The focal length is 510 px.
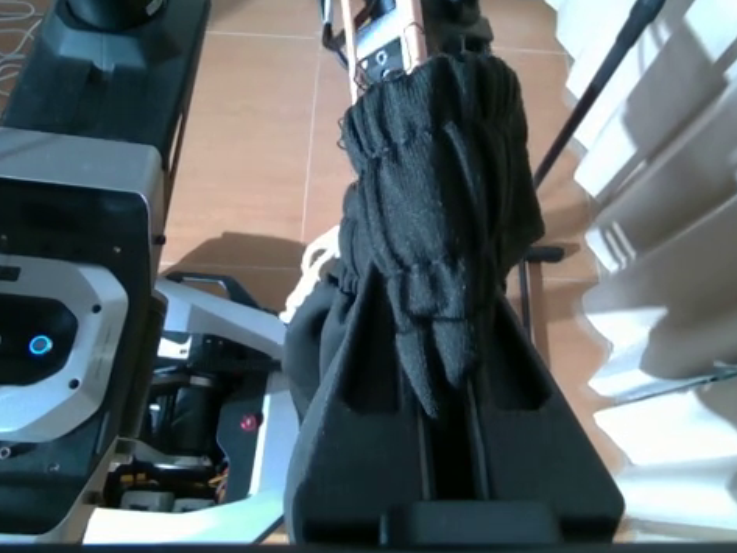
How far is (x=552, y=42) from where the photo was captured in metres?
1.657

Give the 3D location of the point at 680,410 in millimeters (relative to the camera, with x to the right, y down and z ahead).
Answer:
(569, 245, 891)

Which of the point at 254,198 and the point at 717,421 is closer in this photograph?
the point at 717,421

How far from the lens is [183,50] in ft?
1.682

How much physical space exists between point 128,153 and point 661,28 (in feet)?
3.721

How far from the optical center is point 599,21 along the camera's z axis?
4.440ft

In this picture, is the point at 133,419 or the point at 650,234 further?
the point at 650,234

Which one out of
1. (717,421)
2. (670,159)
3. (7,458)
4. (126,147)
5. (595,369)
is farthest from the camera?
(595,369)

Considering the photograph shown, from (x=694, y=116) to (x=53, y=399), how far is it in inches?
46.80

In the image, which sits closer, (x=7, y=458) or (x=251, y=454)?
(x=7, y=458)

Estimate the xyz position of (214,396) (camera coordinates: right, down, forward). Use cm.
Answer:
(-31.1, 24.3, 102.8)

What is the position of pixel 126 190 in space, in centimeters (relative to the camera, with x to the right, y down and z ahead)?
(-21.3, -7.6, 44.9)

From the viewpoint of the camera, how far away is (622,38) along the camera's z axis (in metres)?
0.692

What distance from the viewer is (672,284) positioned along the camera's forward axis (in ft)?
3.212

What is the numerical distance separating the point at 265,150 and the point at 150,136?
1.049 meters

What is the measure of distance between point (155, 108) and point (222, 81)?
1203 millimetres

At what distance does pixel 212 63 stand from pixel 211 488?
1.254 m

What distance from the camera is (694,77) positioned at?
0.985 meters

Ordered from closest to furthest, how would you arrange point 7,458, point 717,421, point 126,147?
1. point 7,458
2. point 126,147
3. point 717,421

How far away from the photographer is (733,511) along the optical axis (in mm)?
783

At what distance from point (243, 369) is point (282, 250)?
0.451 meters

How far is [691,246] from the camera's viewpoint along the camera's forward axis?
89.8 centimetres

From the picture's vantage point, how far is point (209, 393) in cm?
102.9
